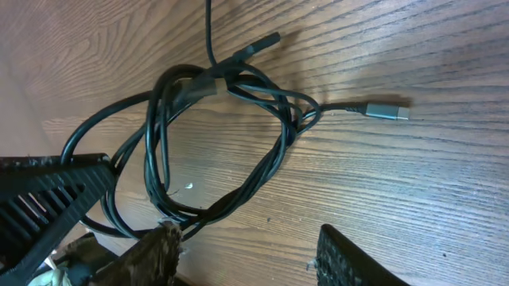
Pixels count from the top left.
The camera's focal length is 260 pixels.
(1) does the tool need to go right to center on the coil at (273,162)
a. No
b. Yes
Solution: b. Yes
(2) From the tips of the fingers, how far is it to the silver plug at (388,111)?
a. 3 in
b. 6 in
Solution: b. 6 in
(3) Question for the scene: gripper goes 10 in ahead in its facing direction — is the coil at (273,162) still beyond it?
a. No
b. Yes
Solution: a. No
